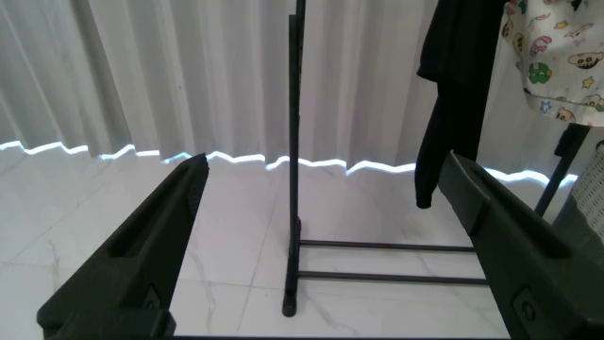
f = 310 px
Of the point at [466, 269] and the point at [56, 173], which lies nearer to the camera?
The point at [466, 269], I think.
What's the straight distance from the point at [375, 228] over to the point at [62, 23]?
Around 1.55m.
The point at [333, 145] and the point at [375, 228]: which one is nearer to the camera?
The point at [375, 228] is nearer.
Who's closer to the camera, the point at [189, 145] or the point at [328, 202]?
Pretty sure it's the point at [328, 202].
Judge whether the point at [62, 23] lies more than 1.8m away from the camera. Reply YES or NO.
NO
